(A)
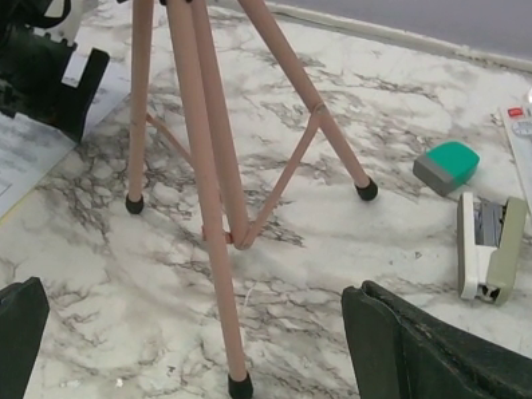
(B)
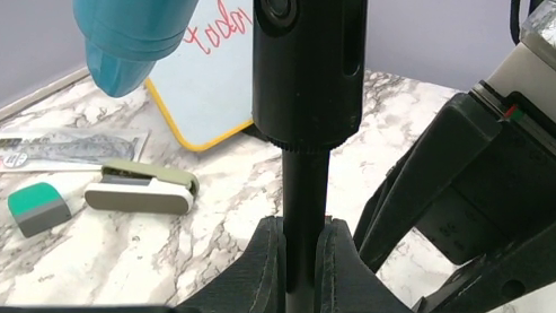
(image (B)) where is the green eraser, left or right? Left.
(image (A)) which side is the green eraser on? Right.
